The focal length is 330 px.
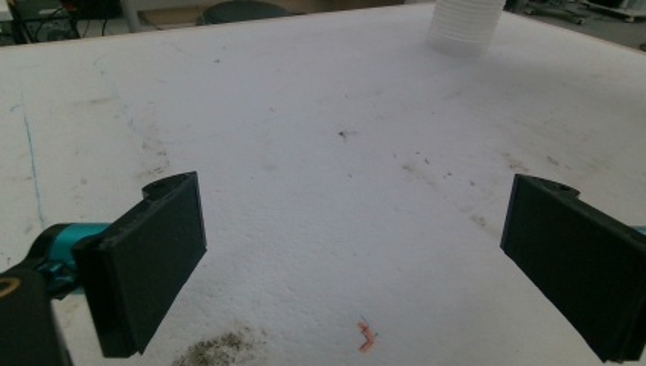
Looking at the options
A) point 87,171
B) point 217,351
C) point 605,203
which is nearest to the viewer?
point 217,351

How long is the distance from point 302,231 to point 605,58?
1.651ft

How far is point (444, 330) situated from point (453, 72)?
0.937 feet

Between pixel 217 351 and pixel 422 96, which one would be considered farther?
pixel 422 96

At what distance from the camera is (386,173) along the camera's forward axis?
201 mm

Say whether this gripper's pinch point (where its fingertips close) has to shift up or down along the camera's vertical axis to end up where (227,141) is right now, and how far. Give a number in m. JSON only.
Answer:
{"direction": "up", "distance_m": 0.034}

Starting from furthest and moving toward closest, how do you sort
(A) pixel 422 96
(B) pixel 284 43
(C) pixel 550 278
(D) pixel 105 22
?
(D) pixel 105 22, (B) pixel 284 43, (A) pixel 422 96, (C) pixel 550 278

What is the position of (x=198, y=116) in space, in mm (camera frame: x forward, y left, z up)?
(231, 87, 47)

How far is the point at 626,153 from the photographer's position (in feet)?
0.816

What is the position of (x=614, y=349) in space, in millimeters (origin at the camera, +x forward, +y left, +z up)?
(64, -57, -33)

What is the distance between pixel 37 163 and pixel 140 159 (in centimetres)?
5.2

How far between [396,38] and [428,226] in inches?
12.24

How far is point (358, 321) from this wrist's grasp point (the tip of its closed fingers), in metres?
0.048

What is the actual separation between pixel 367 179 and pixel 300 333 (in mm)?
99

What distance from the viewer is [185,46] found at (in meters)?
0.326

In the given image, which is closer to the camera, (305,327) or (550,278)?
(550,278)

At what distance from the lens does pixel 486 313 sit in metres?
0.136

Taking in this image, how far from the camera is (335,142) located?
22.1cm

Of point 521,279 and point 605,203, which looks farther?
point 605,203

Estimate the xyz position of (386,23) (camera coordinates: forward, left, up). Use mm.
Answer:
(454, -87, 220)

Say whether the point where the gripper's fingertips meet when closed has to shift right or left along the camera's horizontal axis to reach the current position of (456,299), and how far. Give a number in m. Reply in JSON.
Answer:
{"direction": "right", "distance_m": 0.047}

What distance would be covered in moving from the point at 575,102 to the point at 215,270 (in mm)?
351

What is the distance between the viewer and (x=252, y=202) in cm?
17.2

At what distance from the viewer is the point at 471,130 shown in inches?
9.91

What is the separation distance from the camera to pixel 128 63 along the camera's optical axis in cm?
28.6

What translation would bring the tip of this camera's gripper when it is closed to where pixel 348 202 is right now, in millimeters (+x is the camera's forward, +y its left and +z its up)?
(65, -4, -3)

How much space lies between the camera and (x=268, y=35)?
1.224 feet
